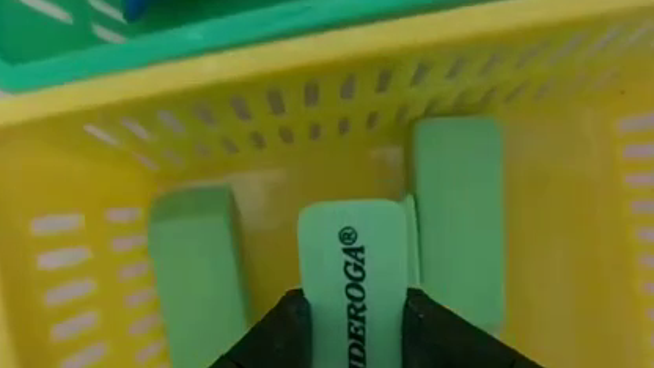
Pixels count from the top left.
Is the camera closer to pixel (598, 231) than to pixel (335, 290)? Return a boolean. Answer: False
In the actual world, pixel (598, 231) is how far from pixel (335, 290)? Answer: 8.5 centimetres.
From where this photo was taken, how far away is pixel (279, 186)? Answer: 14.1 centimetres.
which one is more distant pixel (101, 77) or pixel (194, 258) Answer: Pixel (194, 258).
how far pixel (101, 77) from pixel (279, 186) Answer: 6.3 centimetres.
